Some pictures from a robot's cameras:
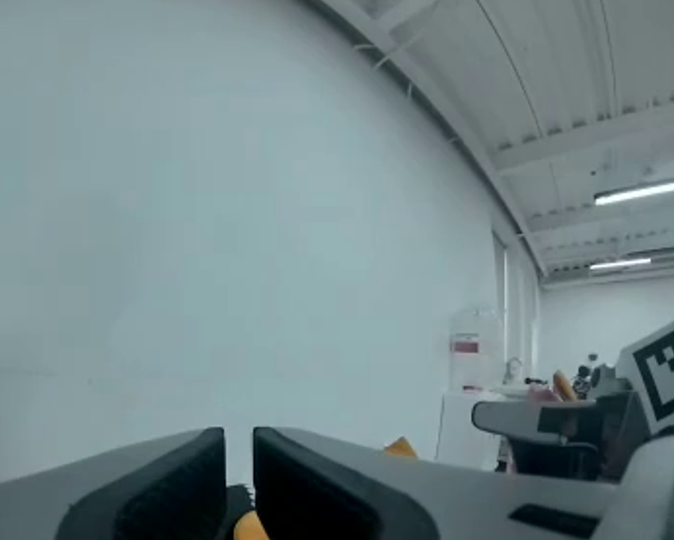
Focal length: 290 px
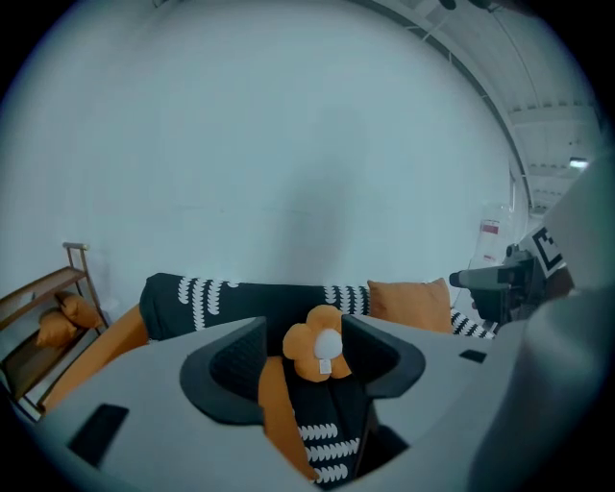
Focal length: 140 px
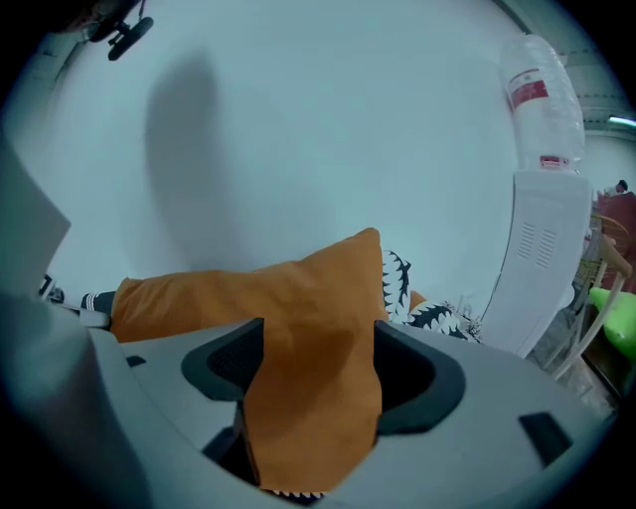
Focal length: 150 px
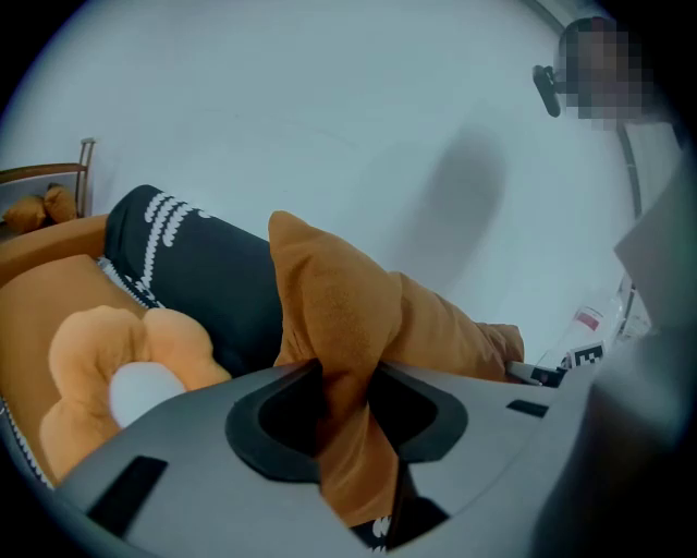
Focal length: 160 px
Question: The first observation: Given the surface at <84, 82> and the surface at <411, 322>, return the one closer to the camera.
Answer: the surface at <84, 82>

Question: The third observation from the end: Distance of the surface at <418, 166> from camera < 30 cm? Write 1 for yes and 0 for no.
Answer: 0

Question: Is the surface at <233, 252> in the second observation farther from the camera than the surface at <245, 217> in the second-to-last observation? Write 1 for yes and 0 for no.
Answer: 1

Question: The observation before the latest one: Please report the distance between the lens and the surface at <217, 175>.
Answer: 22 cm

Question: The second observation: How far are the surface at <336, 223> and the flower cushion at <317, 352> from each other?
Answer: 47 cm

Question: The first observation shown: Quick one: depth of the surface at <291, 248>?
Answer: 90 cm

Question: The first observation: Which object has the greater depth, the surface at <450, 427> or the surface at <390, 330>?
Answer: the surface at <450, 427>

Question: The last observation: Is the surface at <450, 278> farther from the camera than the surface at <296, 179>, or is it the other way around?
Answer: the surface at <450, 278>

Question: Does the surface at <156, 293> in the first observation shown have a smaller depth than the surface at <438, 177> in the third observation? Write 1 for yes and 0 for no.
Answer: 0

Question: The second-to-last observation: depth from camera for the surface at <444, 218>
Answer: 28 cm

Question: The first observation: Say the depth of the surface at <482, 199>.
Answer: 290 cm

